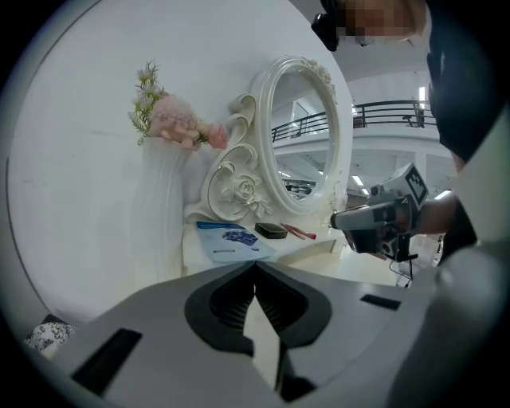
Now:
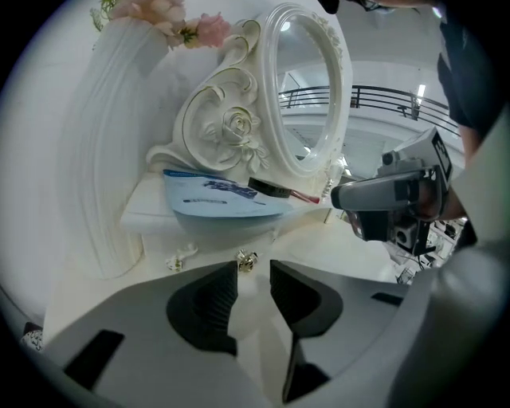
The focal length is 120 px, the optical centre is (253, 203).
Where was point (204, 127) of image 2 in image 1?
[222, 192]
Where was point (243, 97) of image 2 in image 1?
[248, 165]
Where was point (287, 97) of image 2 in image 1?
[297, 125]
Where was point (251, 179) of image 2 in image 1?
[256, 225]
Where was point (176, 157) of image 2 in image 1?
[204, 214]
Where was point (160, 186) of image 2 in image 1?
[196, 238]
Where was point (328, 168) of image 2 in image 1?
[333, 200]
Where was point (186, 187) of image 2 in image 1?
[211, 239]
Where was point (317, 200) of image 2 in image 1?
[314, 236]
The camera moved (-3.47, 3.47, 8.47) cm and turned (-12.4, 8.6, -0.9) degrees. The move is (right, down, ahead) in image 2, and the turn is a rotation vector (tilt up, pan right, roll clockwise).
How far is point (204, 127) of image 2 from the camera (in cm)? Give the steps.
Same point in image 1: (222, 192)
Lens distortion: too large to triangulate
Depth ≈ 15.6 cm
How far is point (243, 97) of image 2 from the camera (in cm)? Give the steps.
Same point in image 1: (248, 165)
Lens distortion: too large to triangulate
Depth ≈ 17.2 cm
